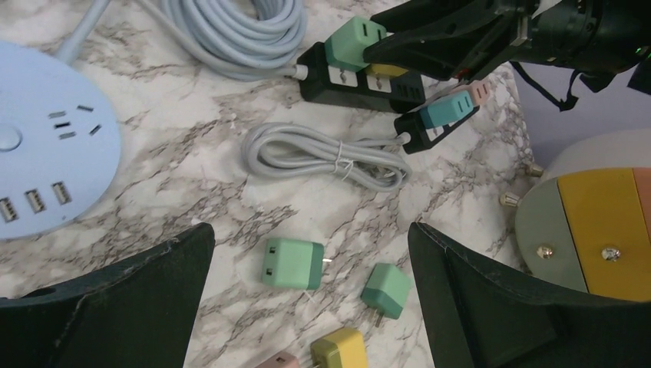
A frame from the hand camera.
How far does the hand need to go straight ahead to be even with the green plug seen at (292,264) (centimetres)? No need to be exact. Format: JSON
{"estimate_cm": 5}
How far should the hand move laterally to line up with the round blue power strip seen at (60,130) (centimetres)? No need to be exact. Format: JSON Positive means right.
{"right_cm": -15}
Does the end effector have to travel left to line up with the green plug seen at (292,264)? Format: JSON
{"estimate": true}
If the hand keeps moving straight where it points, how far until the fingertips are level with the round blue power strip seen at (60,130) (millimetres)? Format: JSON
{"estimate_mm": 68}
